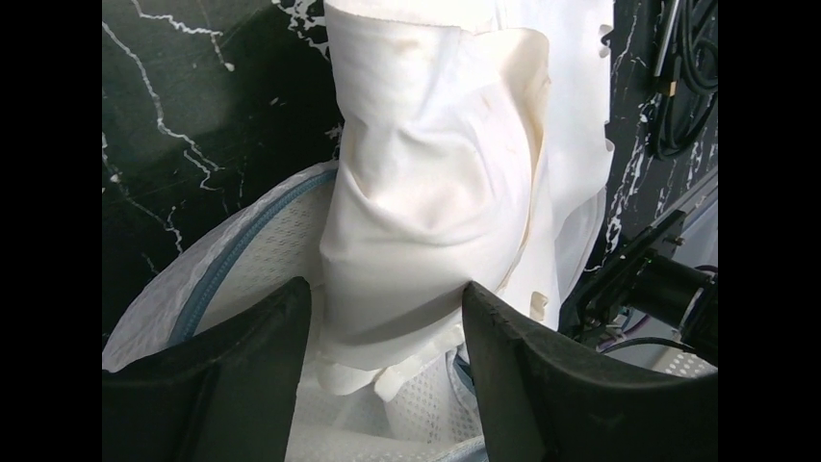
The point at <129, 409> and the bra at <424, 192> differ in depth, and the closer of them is the point at <129, 409>.
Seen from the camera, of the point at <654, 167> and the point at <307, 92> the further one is the point at <654, 167>.
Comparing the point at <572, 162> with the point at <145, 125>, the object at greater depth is the point at <572, 162>.
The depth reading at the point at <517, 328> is 10 cm.
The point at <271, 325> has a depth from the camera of 10 cm.
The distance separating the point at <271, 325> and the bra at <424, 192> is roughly 5 cm.
